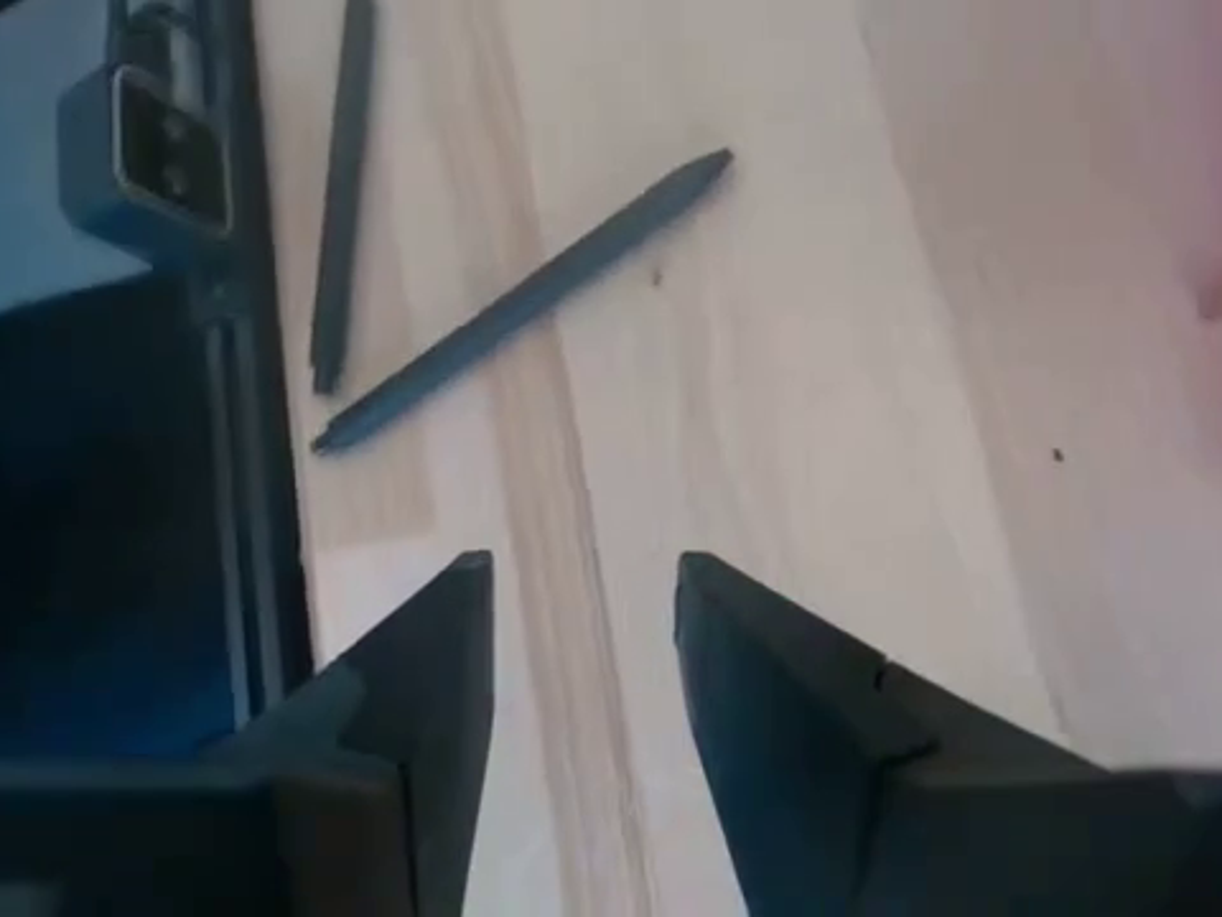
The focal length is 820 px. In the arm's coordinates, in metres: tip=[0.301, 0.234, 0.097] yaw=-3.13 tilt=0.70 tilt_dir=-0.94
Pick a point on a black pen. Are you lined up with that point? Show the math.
Black pen: at (681, 189)
Where the gripper would land, going straight down: (744, 610)
Gap right in the image ≈ -0.010 m
Gap up in the image ≈ 0.113 m
Image right, in the arm's axes = (cos(yaw), sin(yaw)) = (cos(-3.13), sin(-3.13)) = (-1.000, -0.012)
Image up, in the arm's axes = (-sin(yaw), cos(yaw)) = (0.012, -1.000)
Move = gap right * image right + gap up * image up = -0.010 * (-1.000, -0.012) + 0.113 * (0.012, -1.000) = (0.011, -0.113) m
Goal = tip + move = (0.301, 0.234) + (0.011, -0.113) = (0.312, 0.121) m
Length of the move = sqrt(0.011^2 + (-0.113)^2) = 0.114 m
Lined up (within 0.02 m)? 0.114 >= 0.02, so no
